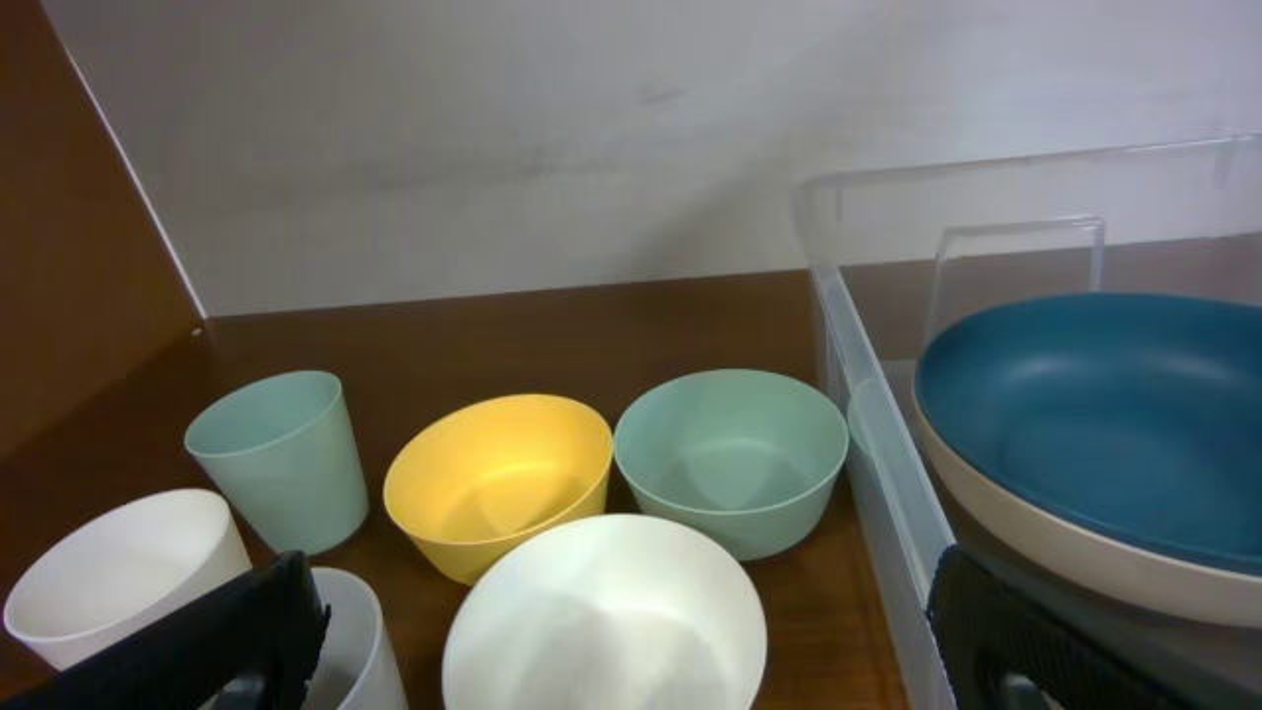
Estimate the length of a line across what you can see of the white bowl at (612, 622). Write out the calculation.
Physical size ~ 11.8 cm
Edges: (460, 612), (762, 612)
Size in pixels = 762 - 460 = 302 px
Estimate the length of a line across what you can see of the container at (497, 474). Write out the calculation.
Physical size ~ 11.6 cm
Edges: (402, 530), (603, 420)
Size in pixels = sqrt((603 - 402)**2 + (530 - 420)**2) = 229 px
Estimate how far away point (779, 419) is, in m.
0.373
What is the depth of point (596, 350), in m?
0.522
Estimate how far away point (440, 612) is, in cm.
31.0
